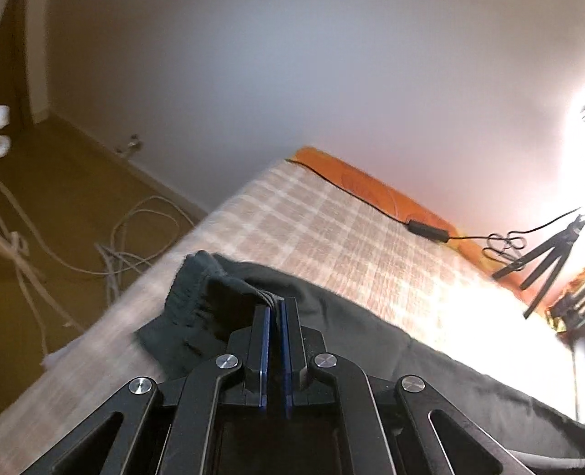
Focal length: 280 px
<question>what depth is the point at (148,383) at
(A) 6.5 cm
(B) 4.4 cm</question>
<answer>(A) 6.5 cm</answer>
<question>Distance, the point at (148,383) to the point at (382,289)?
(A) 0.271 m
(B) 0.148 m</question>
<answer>(A) 0.271 m</answer>
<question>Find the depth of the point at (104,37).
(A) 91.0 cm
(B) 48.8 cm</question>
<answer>(B) 48.8 cm</answer>
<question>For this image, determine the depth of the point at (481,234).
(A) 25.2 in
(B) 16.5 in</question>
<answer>(B) 16.5 in</answer>
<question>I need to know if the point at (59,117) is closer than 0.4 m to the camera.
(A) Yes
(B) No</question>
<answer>(B) No</answer>
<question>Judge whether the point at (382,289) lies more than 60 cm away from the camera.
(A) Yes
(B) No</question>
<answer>(B) No</answer>
